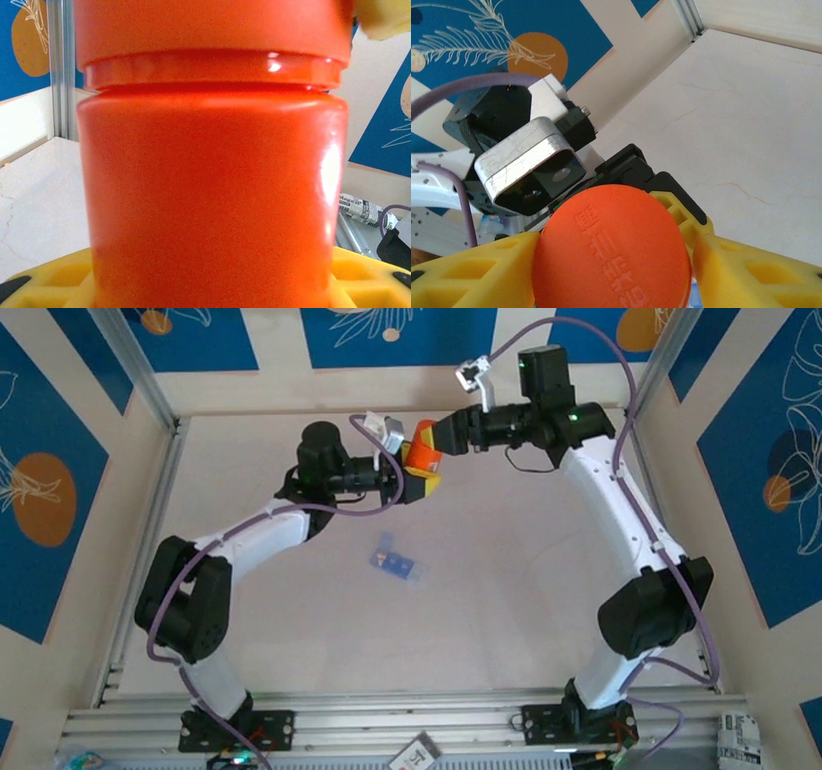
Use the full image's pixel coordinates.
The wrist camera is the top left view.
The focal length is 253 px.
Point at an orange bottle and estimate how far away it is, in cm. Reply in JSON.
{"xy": [212, 192], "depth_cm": 4.7}
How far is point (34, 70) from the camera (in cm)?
56.6
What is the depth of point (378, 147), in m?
0.634
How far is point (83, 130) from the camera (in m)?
0.052
